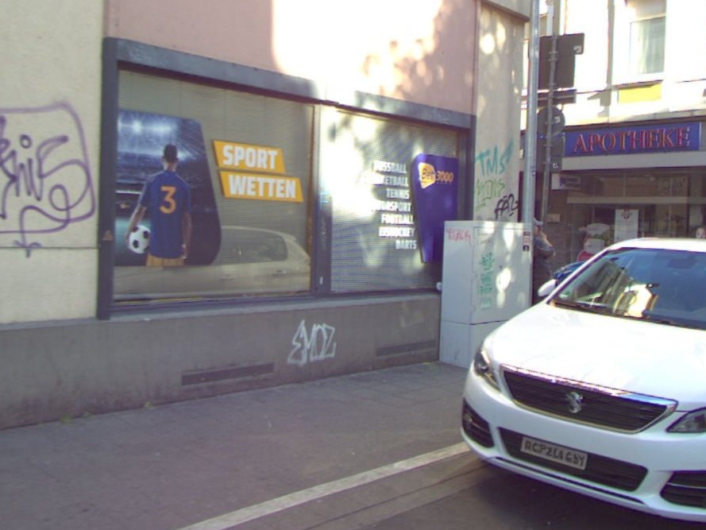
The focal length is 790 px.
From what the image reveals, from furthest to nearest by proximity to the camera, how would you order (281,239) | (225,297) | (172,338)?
(281,239) → (225,297) → (172,338)

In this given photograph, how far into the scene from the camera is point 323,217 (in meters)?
7.21

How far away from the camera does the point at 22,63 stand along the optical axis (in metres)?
4.98

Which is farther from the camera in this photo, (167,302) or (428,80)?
(428,80)

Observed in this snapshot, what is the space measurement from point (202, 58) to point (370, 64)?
82.3 inches

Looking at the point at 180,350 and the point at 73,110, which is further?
the point at 180,350

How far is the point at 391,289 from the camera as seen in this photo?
8.03 m

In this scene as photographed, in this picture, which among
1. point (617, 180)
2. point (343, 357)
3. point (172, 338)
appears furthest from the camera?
point (617, 180)

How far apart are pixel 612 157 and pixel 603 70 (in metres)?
3.47

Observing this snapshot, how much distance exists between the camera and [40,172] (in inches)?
202

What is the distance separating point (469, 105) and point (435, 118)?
630 mm

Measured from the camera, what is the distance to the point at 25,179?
199 inches

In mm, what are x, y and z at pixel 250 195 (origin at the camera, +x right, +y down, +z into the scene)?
(-870, -569, 6574)

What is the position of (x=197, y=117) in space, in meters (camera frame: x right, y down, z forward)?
(-1.25, -1.12, 6.15)

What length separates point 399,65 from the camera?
7896 millimetres

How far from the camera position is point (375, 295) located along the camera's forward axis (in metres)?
7.82

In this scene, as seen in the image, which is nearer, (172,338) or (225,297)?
(172,338)

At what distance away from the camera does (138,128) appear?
574 cm

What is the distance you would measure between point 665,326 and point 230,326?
320cm

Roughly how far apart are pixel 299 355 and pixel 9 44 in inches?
135

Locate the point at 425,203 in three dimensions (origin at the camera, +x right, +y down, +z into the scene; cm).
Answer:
(74, -62, 850)

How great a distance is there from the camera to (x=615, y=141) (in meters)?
19.9

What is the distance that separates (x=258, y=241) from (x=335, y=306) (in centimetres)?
104
